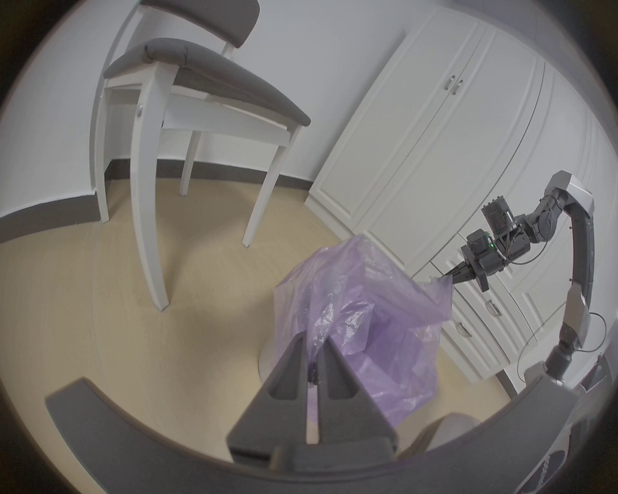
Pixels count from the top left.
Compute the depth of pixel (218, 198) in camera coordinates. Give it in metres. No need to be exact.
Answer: Around 0.69 m
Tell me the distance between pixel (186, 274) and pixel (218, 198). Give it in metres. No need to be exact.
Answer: Around 0.44 m
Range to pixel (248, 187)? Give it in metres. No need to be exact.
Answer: Around 0.90 m
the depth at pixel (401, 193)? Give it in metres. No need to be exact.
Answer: Around 0.72 m
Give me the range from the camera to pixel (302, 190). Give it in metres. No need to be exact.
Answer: Around 1.32 m
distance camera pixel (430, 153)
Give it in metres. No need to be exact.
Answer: Around 0.60 m
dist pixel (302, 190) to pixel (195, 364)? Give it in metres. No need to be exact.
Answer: Around 1.30 m
